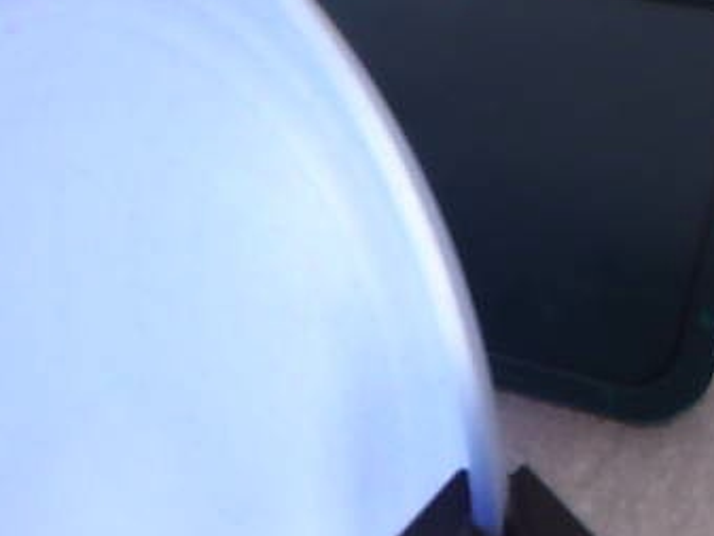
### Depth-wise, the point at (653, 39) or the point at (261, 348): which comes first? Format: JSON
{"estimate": "point at (261, 348)"}

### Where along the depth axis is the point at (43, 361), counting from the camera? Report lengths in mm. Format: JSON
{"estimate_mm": 190}

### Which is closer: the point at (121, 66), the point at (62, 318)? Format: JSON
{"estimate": "point at (121, 66)"}

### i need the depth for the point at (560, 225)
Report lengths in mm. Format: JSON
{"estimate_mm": 332}

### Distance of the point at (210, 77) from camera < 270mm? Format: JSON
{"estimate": true}

